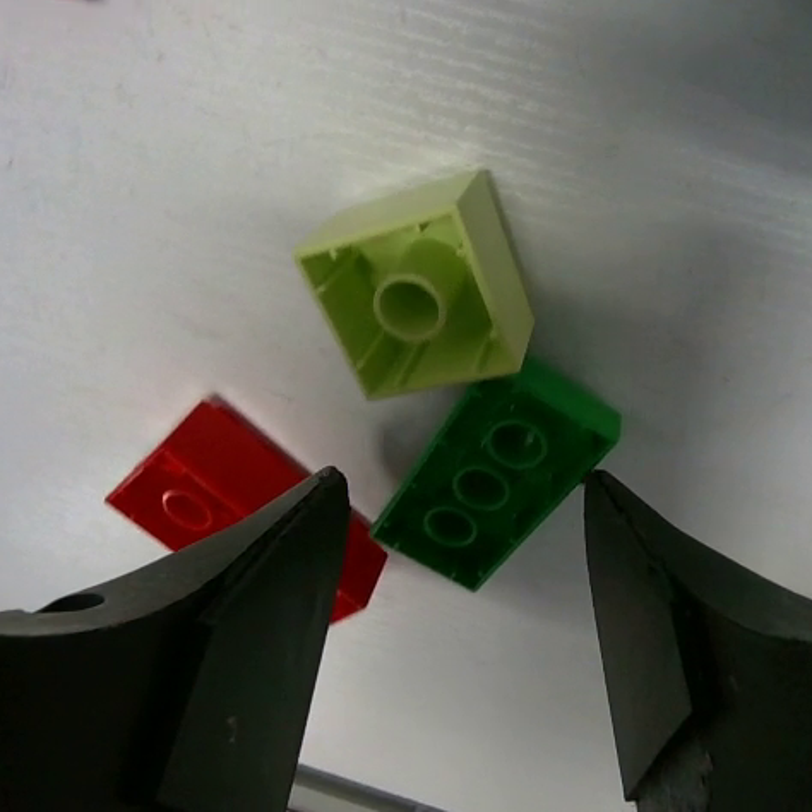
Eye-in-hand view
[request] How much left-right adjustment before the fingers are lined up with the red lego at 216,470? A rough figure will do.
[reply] left: 2 in
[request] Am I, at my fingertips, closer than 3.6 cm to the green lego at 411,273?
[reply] no
